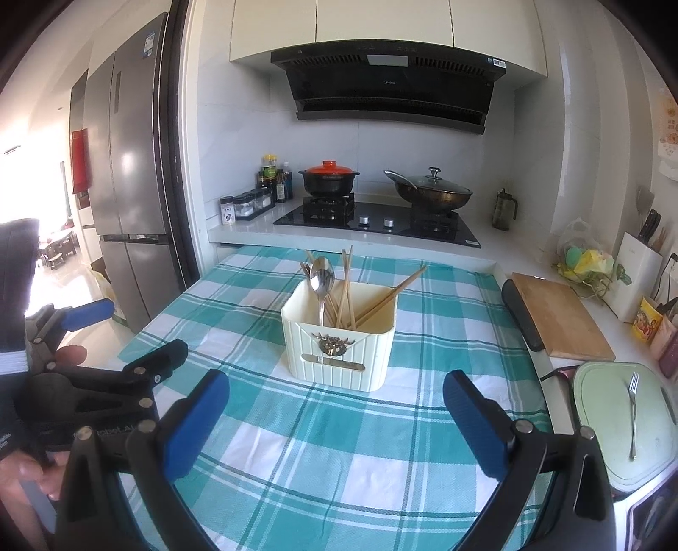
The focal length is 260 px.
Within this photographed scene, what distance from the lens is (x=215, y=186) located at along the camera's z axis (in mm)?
894

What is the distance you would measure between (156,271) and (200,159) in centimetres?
58.4

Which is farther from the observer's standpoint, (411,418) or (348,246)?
(348,246)

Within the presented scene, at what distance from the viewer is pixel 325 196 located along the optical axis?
39.14 inches

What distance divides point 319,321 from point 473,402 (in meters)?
0.351

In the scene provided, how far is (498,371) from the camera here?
1.328 feet

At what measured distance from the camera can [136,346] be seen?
1.466 ft

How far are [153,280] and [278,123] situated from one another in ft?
3.405

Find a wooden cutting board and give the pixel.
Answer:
[559,318]

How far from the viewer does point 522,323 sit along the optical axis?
46.8 cm

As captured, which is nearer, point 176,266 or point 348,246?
point 348,246

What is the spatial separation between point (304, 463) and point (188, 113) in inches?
39.62

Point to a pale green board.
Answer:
[602, 424]

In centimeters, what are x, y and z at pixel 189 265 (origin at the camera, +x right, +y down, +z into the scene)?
(-58.5, -11.4, 92.8)

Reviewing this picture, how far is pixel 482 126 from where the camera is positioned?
2.764 feet

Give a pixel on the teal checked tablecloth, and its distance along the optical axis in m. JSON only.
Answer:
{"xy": [339, 466], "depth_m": 0.286}

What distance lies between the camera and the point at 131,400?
8.9 centimetres

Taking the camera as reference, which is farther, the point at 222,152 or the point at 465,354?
the point at 222,152

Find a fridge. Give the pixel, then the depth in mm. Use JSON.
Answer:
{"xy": [127, 170], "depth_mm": 782}

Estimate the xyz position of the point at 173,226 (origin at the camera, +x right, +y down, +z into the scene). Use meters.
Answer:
(-0.627, -0.257, 0.847)

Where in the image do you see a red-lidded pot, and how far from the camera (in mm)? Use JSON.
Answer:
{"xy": [329, 178], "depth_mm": 933}

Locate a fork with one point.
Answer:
(634, 407)

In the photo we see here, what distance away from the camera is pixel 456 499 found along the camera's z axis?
227 mm
